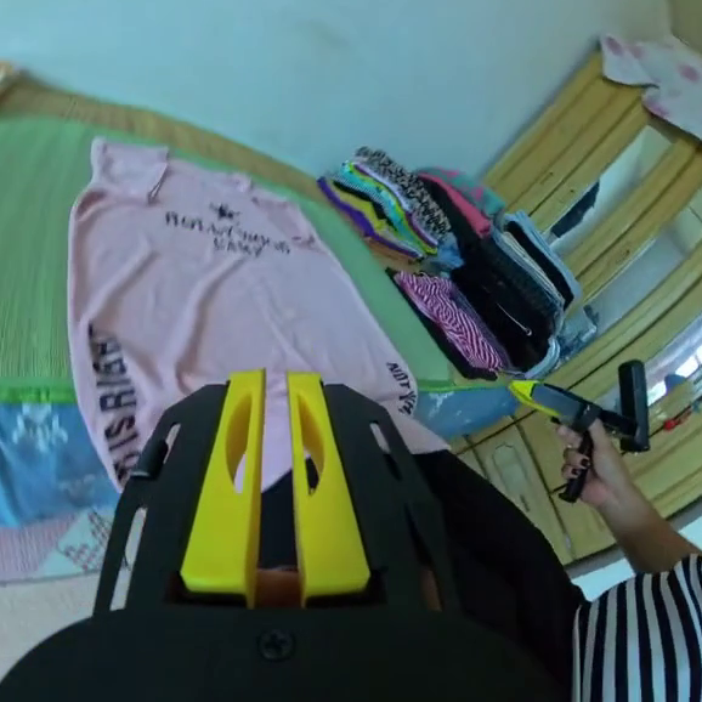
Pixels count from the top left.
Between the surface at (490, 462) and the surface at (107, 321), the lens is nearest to the surface at (107, 321).
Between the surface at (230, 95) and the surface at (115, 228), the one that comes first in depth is the surface at (115, 228).
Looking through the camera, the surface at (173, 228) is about 532 mm away.
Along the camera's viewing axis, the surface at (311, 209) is 1064 mm out.
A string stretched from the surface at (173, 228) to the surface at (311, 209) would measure 611 mm.
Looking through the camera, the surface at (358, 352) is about 636 mm away.
